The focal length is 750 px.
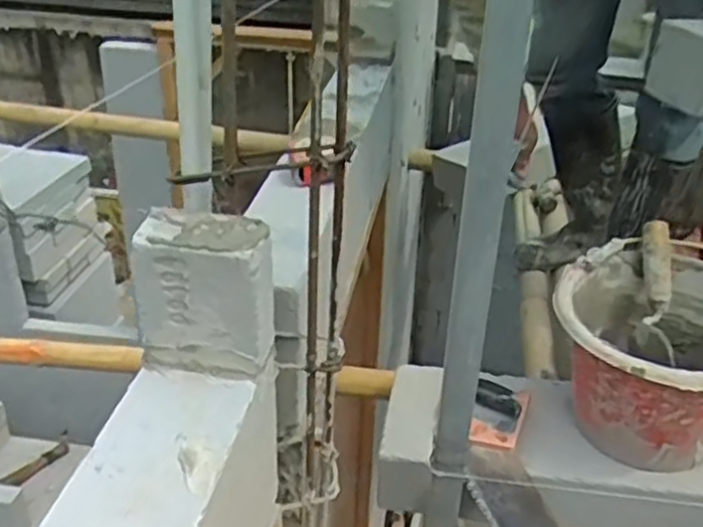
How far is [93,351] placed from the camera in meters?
1.273

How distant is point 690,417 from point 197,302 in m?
0.615

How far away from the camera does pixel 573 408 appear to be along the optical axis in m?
1.042

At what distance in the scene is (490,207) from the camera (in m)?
0.699

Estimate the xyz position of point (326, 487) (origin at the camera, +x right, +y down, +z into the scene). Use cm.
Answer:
(-2.7, 24.2, 81.0)

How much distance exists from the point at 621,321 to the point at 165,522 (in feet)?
2.493

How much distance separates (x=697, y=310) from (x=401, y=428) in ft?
1.456

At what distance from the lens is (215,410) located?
59.4cm

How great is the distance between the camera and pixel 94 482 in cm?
52.4

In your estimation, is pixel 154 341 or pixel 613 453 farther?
pixel 613 453

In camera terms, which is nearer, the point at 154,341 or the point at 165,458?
the point at 165,458

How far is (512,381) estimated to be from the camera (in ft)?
3.550

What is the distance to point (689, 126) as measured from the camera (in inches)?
45.26

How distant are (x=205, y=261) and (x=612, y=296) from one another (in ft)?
2.211

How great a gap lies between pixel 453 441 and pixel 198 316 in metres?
0.380

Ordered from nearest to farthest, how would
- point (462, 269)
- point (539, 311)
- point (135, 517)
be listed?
point (135, 517) < point (462, 269) < point (539, 311)

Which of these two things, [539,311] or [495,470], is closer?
[495,470]

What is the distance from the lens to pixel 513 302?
1.540 metres

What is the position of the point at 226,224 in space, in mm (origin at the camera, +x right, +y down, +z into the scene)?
(-99, -31, 598)

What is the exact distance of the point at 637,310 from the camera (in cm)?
106.1

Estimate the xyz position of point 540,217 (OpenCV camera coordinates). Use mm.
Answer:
(493, -121, 1935)

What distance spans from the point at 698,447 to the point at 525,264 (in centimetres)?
71.6

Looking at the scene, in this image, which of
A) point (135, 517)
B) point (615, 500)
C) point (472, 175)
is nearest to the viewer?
point (135, 517)
